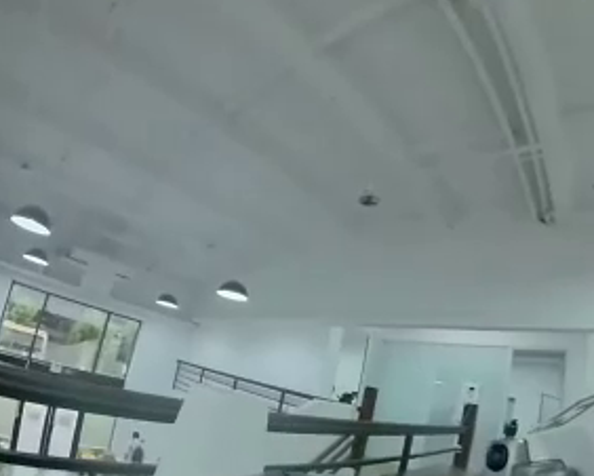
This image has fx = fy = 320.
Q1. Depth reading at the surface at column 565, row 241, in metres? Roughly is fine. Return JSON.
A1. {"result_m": 3.3}

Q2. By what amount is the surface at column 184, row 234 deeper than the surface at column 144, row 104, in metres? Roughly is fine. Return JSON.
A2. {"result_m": 2.3}

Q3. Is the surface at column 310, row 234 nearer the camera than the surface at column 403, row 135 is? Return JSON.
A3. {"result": false}

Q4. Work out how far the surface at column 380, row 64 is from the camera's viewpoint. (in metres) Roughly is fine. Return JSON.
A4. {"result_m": 2.7}

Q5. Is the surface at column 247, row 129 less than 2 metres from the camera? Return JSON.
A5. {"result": false}

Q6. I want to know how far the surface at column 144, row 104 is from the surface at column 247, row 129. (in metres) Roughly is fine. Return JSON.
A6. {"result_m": 1.2}

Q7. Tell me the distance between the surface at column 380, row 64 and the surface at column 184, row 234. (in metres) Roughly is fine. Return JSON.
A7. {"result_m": 4.4}

